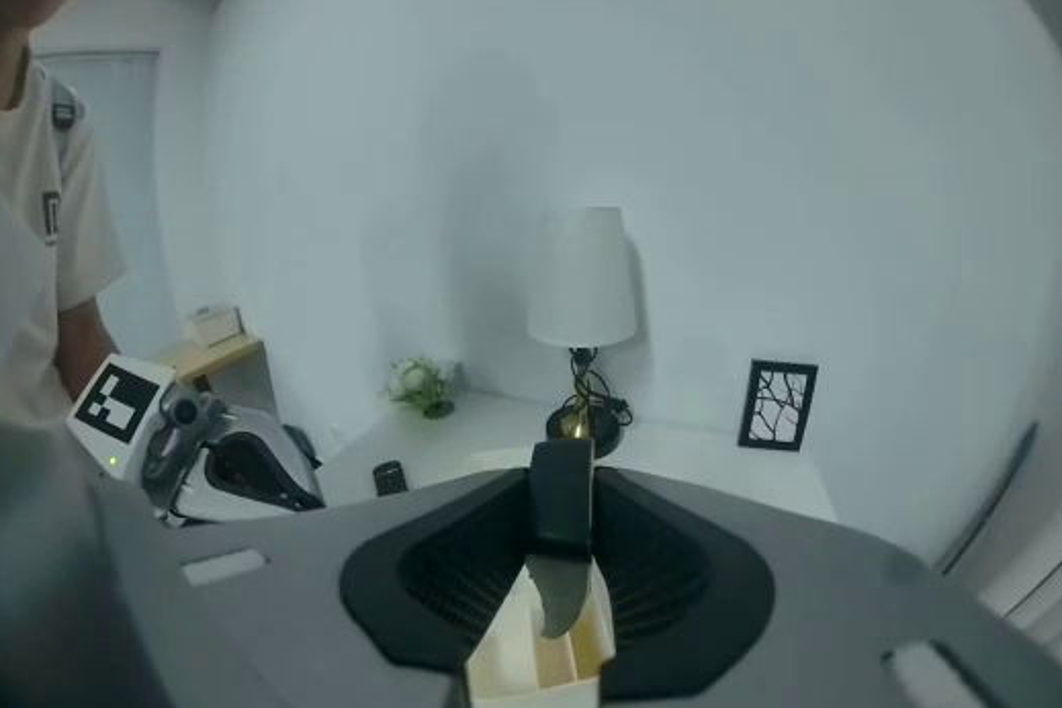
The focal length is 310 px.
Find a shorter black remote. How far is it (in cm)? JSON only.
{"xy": [389, 475], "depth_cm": 41.0}
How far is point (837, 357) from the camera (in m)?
0.41
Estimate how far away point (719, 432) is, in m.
0.52
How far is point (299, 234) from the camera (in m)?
0.76
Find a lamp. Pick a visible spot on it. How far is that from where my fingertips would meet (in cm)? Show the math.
Where the fingertips would meet: pixel (547, 464), depth ≈ 10.7 cm
Lamp: pixel (584, 301), depth ≈ 38.7 cm
Ahead = object depth − fingertip depth = 38.7 − 10.7 = 28.0 cm
Right of the fingertips ≈ 2.9 cm
Down from the fingertips ≈ -7.5 cm
Straight-line distance = √(ahead² + right² + down²) = √(28.0² + 2.9² + (-7.5)²) = 29.1 cm
